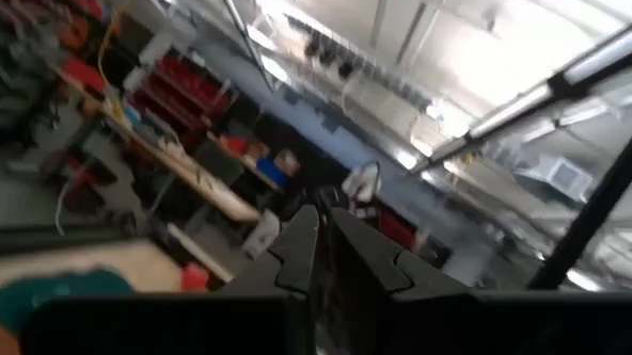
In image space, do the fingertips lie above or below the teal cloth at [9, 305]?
Above

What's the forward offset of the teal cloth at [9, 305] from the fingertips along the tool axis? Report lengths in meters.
0.193 meters

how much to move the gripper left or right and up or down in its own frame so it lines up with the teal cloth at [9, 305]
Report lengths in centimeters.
Left by 31.1 centimeters / down by 20.7 centimeters

